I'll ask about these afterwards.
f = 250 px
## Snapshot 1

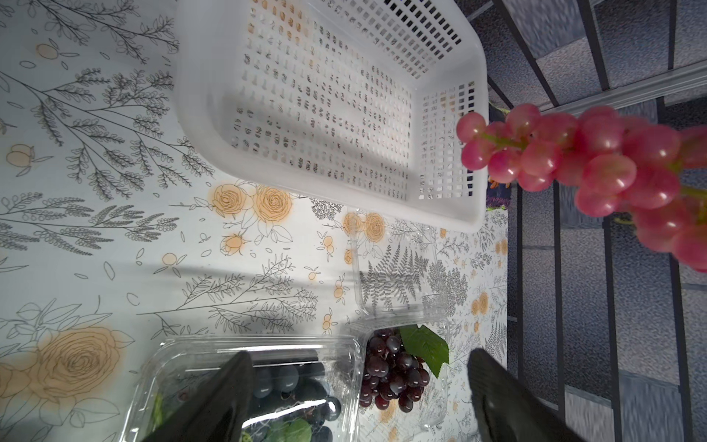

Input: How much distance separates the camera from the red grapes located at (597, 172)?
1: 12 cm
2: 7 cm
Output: 1
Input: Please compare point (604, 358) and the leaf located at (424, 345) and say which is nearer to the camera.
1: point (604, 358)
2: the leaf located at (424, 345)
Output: 2
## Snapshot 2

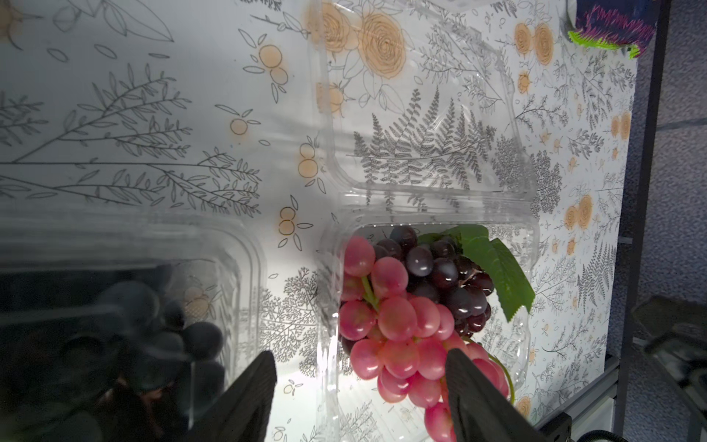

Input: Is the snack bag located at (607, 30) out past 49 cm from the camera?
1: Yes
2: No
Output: 2
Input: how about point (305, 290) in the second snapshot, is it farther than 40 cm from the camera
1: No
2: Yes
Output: 1
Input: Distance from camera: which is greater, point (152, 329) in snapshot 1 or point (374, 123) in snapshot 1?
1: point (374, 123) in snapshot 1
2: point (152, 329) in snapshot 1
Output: 1
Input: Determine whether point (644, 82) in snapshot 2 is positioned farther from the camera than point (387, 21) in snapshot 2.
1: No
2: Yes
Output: 2
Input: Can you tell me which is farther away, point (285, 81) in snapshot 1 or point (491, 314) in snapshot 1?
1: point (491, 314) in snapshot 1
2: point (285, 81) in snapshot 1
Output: 1
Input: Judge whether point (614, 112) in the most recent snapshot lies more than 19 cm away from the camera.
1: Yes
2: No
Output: 1
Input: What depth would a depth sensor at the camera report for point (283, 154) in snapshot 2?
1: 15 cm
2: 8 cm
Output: 1
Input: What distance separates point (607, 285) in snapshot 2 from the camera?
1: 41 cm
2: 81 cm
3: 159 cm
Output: 1
